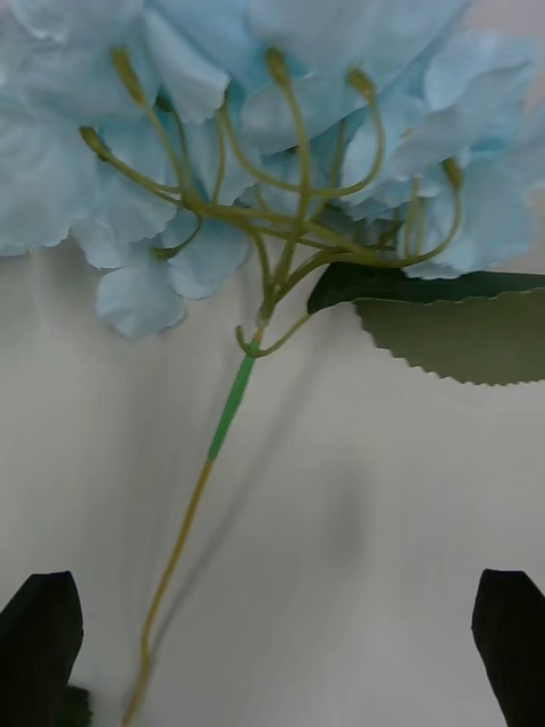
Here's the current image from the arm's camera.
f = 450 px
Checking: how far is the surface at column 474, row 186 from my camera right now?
12.4 cm

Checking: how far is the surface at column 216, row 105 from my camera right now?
10.7 cm

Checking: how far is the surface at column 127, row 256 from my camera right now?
16.6 cm

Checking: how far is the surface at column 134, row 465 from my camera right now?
19.3 cm

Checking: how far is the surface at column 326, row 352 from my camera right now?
17.2 cm

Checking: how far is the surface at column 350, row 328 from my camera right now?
16.9 cm

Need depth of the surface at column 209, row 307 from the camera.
17.6 cm

